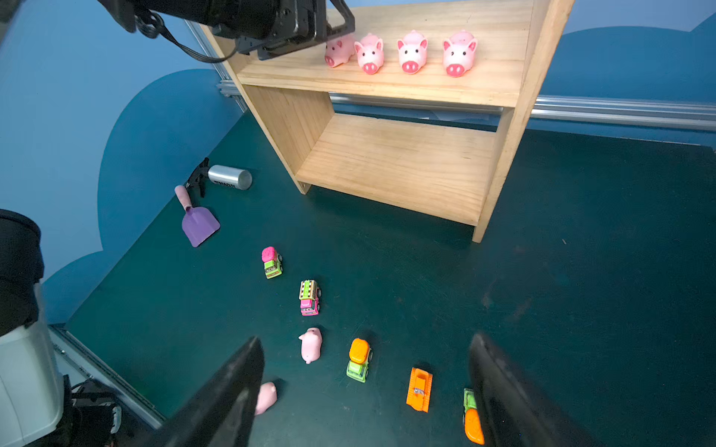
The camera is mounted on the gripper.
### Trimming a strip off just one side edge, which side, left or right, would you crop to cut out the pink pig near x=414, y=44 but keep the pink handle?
right

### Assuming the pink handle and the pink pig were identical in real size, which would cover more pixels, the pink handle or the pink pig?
the pink pig

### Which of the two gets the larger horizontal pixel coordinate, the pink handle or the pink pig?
the pink pig

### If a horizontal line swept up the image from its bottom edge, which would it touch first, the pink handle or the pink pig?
the pink handle

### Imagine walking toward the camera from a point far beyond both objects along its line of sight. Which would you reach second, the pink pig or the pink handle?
the pink pig

